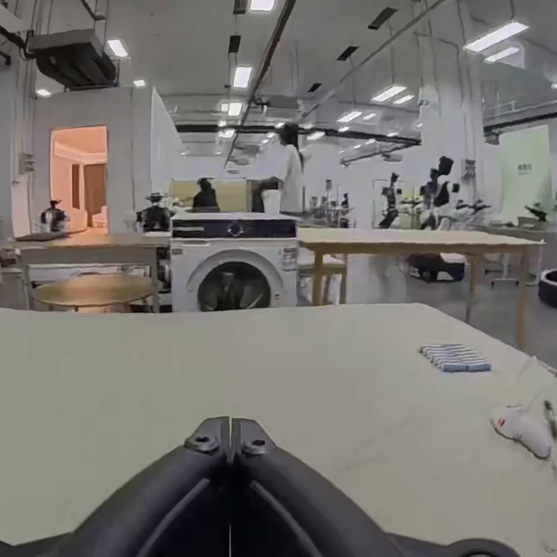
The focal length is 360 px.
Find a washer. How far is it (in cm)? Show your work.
Location: (231, 261)
Opposite edges: (170, 261), (297, 261)
Size in the image = 297 − 170 = 127 px
Real size ≈ 58.1 cm
Distance = focal length × real size / size in the image = 360 × 58.1 / 127 = 164.7 cm
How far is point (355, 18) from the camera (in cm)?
664.1
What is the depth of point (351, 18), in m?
6.600
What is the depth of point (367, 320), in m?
1.038
